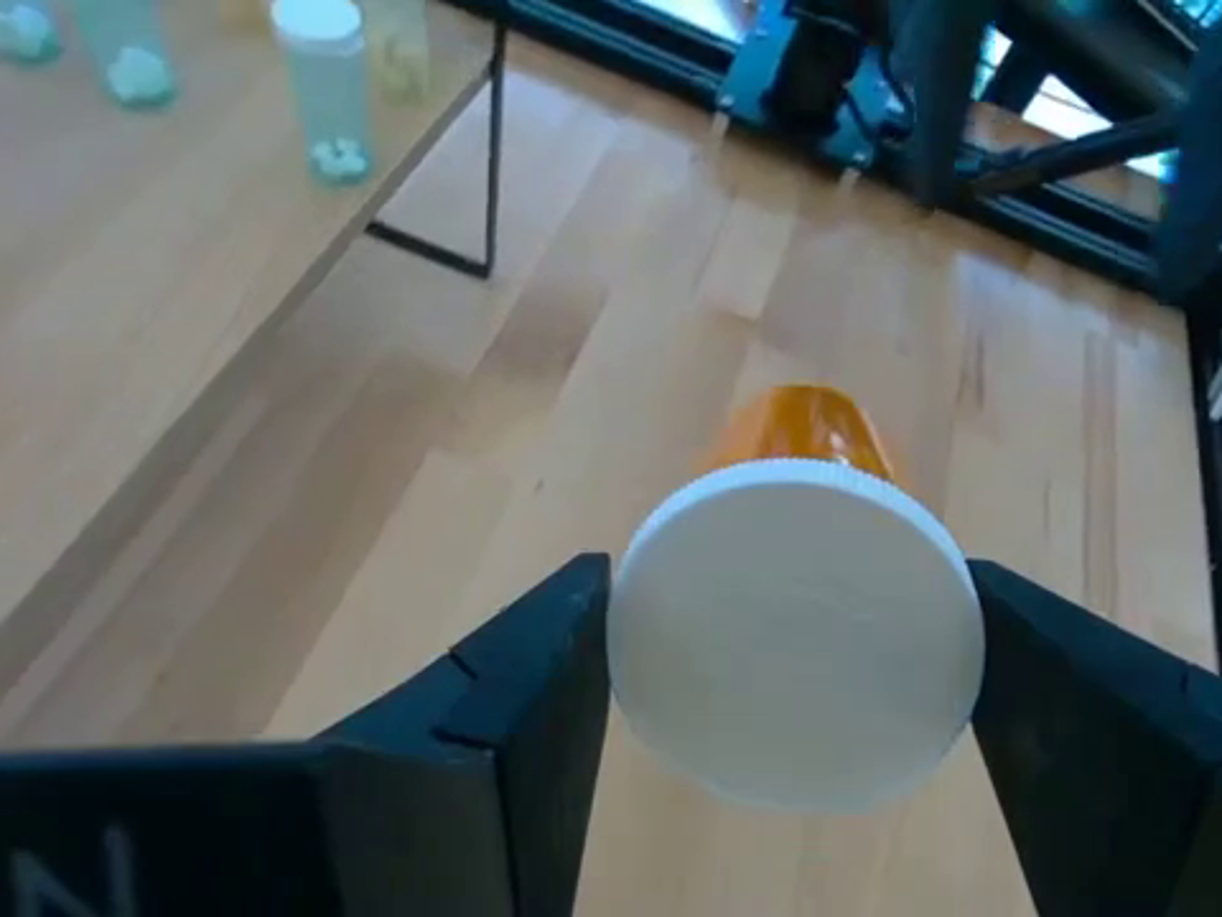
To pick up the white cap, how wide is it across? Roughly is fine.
About 5 cm, judging by the image.
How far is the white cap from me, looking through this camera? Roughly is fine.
That's 10 cm.
